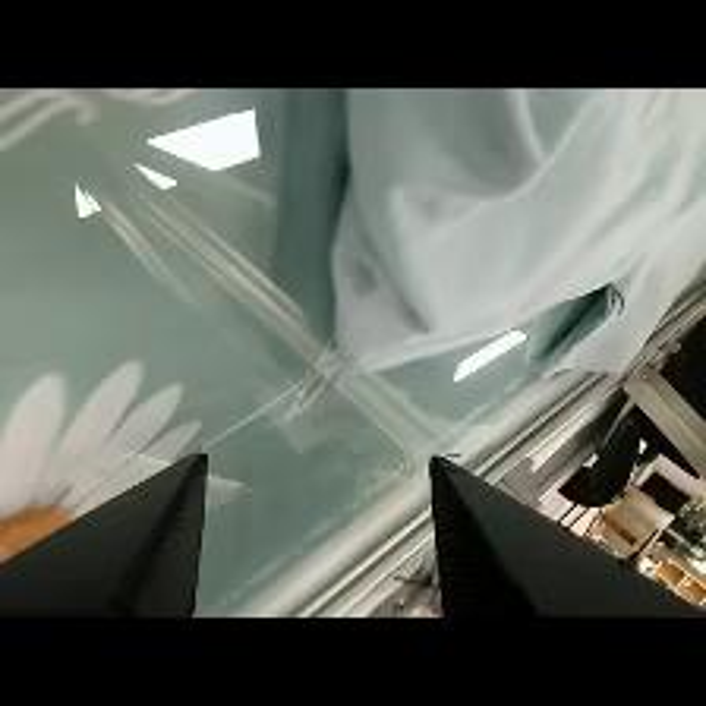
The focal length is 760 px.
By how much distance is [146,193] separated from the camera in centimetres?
15.7

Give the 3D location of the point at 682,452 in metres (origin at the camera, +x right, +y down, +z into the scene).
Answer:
(0.252, 0.062, 0.540)

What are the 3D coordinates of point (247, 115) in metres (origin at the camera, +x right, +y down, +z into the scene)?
(-0.018, -0.054, 0.163)

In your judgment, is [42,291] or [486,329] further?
[486,329]

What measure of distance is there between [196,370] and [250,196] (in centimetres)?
5.1

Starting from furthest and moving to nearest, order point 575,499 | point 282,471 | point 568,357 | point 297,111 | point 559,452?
point 575,499 → point 559,452 → point 568,357 → point 282,471 → point 297,111

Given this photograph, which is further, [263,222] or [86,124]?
[263,222]

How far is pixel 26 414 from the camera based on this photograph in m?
0.169

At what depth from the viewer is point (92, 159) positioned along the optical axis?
0.469ft

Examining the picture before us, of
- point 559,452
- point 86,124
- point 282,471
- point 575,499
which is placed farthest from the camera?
point 575,499

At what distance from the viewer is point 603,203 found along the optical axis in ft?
1.101

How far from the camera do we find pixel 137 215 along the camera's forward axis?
0.158m

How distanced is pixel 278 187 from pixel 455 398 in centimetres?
20.4

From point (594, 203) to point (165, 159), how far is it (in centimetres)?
23.0

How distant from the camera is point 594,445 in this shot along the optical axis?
634mm

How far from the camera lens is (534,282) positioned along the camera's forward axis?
31.8 cm

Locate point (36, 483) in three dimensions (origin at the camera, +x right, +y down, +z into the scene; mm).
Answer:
(-72, 29, 185)

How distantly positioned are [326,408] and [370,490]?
0.098m

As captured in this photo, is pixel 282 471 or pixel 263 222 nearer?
pixel 263 222

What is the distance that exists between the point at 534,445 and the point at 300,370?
11.15 inches

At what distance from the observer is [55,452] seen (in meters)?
0.183

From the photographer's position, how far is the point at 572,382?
0.497 m
